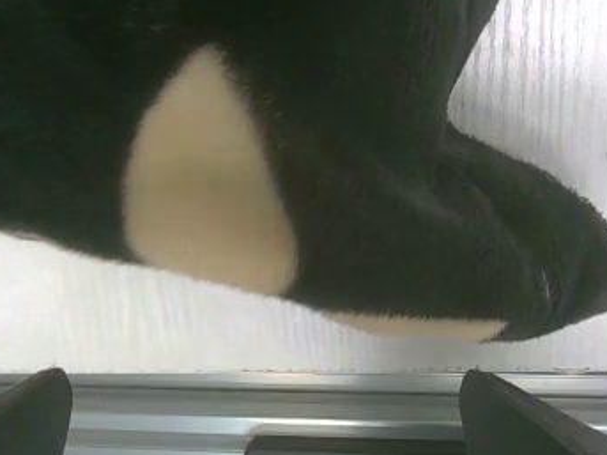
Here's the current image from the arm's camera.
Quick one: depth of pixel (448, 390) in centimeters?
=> Roughly 28.6 cm from the viewpoint.
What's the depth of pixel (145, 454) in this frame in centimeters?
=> That's 31.0 cm.
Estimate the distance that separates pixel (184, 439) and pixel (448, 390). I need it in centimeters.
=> Approximately 12.0 cm.
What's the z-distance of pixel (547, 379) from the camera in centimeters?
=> Approximately 28.1 cm.
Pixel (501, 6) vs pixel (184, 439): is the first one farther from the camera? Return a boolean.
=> False
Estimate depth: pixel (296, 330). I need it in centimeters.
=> The camera is 28.5 cm from pixel (296, 330).
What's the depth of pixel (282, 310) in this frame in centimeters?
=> Pixel (282, 310) sits about 28.2 cm away.
